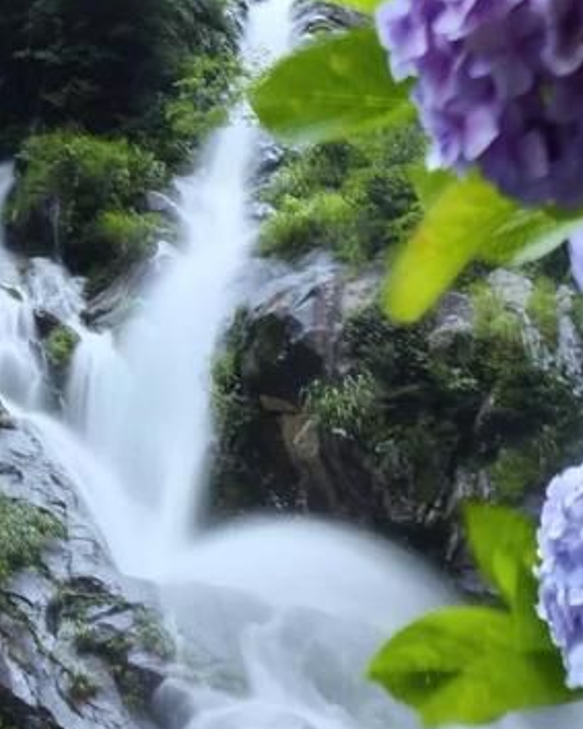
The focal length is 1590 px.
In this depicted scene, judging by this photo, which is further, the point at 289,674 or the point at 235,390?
the point at 235,390

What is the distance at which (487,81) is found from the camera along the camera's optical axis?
0.34m

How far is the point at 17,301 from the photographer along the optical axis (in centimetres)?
685

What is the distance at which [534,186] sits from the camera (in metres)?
0.34

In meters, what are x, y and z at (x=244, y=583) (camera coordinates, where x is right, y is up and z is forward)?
(-0.18, -0.84, 6.07)

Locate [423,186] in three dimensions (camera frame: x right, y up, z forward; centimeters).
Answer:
(3, 5, 42)

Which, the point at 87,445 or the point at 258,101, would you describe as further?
the point at 87,445

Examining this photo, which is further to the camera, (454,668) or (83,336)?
(83,336)

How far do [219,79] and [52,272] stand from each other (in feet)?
5.08

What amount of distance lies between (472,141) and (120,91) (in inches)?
312

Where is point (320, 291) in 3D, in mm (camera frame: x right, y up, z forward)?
(122, 305, 6679)

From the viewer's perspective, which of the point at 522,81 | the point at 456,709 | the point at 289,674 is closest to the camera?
the point at 522,81

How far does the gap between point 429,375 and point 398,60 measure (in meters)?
5.93

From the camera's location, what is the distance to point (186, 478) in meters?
6.56

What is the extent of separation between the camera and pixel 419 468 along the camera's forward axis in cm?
621

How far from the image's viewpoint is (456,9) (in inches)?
13.2

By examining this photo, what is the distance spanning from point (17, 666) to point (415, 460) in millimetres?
1842

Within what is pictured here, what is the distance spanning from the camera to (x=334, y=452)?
6339 mm

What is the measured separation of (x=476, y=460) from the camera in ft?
20.2

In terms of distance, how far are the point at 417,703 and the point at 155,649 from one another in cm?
514

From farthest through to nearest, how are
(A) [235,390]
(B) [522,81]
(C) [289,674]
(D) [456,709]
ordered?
(A) [235,390], (C) [289,674], (D) [456,709], (B) [522,81]

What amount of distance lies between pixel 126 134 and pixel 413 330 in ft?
7.65

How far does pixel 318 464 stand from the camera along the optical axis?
21.0 ft
